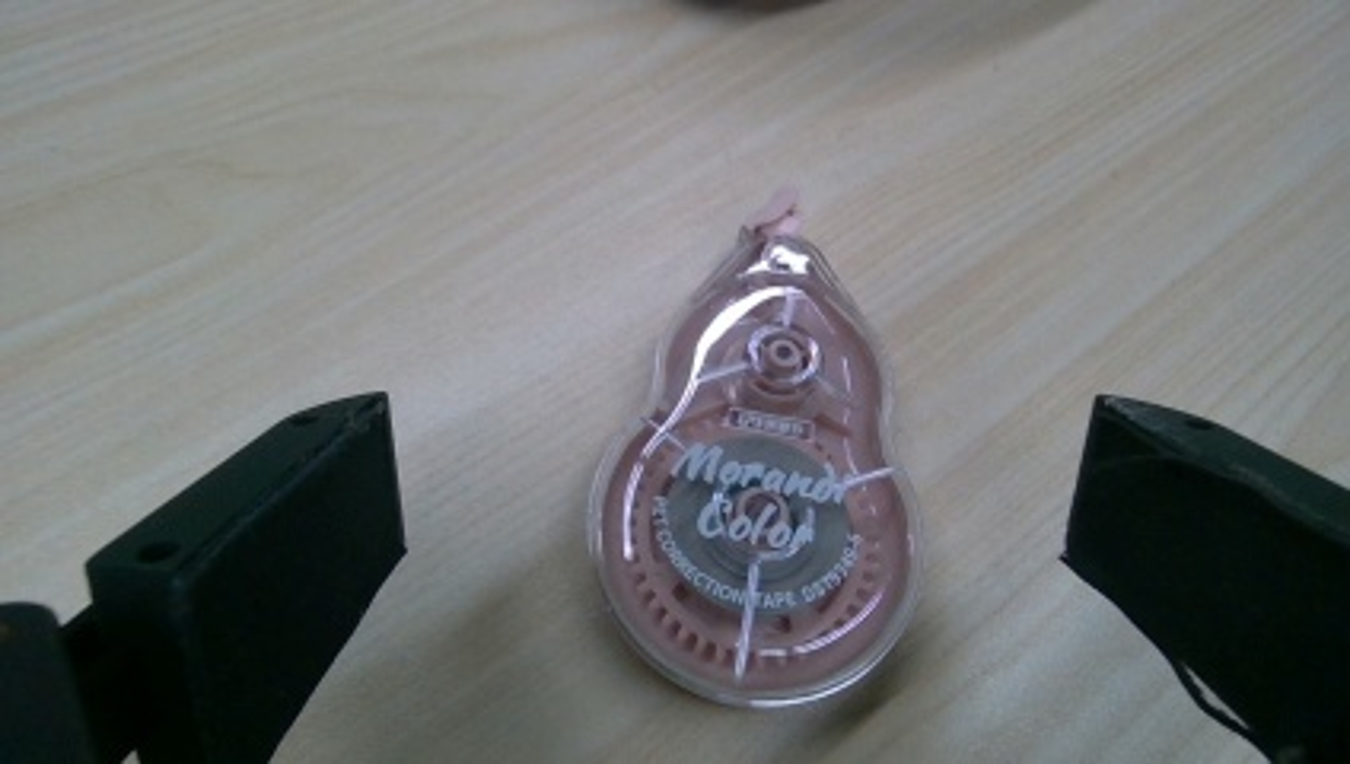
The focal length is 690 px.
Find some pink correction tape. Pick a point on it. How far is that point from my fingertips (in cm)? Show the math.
Where the fingertips would meet: pixel (737, 421), depth ~ 11.2 cm
Pink correction tape: pixel (756, 517), depth ~ 10.5 cm
Ahead = object depth - fingertip depth = 10.5 - 11.2 = -0.7 cm
Right of the fingertips ~ 0.2 cm
Down from the fingertips ~ 1.4 cm
Distance = sqrt(ahead**2 + right**2 + down**2) = sqrt((-0.7)**2 + 0.2**2 + 1.4**2) = 1.6 cm
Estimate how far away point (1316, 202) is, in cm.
16.0
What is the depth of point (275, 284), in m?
0.14
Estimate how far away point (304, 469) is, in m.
0.07
